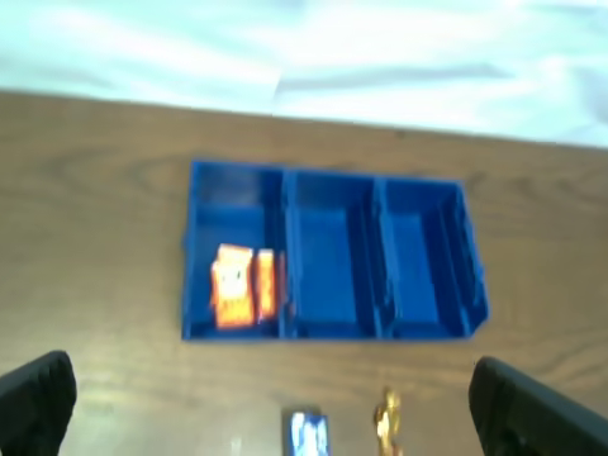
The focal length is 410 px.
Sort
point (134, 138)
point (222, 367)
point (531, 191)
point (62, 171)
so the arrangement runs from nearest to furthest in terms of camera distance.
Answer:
1. point (222, 367)
2. point (62, 171)
3. point (134, 138)
4. point (531, 191)

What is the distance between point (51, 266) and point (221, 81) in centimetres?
27.0

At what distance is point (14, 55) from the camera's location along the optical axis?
15.75 inches

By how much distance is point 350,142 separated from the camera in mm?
567

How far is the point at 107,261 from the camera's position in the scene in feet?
1.345

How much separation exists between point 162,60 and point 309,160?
21.3 cm

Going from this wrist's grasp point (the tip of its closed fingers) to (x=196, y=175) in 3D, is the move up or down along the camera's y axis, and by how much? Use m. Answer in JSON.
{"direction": "up", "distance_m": 0.088}

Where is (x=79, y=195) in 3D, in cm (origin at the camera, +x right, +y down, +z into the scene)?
(-24.6, -3.5, 42.7)

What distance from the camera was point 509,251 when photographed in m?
0.575

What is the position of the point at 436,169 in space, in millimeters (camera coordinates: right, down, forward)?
(183, -82, 594)

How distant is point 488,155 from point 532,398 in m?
0.620

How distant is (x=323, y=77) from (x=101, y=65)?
24.5 centimetres

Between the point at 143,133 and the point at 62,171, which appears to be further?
the point at 143,133

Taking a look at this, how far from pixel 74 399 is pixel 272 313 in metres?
0.313

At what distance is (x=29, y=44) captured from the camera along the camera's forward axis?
39.2 centimetres

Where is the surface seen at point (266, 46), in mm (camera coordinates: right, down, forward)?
(-39, -186, 419)

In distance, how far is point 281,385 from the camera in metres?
0.416

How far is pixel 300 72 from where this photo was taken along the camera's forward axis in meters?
0.458

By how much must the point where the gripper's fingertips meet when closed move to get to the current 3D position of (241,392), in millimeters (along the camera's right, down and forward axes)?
(-53, 126, 305)

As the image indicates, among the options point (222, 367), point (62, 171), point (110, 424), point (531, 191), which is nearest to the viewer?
point (110, 424)

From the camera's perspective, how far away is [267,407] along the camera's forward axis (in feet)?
1.324

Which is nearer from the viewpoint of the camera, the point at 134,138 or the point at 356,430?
the point at 356,430

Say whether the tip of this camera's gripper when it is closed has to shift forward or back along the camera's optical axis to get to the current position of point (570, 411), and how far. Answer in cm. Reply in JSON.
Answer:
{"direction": "back", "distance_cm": 2.4}

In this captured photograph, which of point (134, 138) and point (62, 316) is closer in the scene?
point (62, 316)

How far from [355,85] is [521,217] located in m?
0.310

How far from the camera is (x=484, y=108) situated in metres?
0.549

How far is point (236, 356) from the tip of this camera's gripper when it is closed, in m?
0.337
